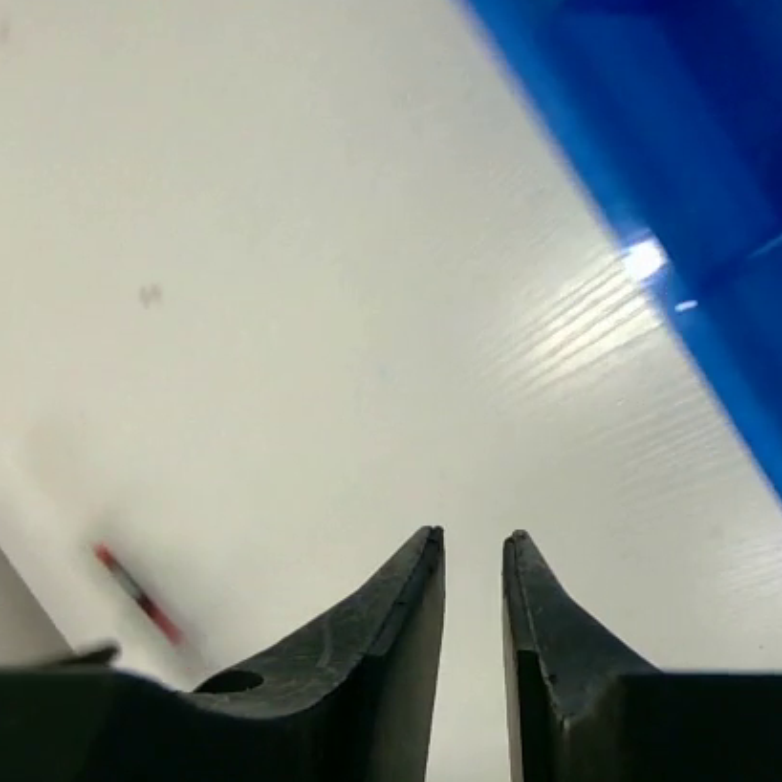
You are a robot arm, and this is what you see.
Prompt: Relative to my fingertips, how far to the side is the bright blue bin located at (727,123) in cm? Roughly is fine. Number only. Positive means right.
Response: +8

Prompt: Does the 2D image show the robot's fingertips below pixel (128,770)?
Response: no

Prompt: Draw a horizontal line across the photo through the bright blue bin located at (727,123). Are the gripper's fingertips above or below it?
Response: below

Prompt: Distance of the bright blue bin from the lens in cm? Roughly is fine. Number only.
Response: 23

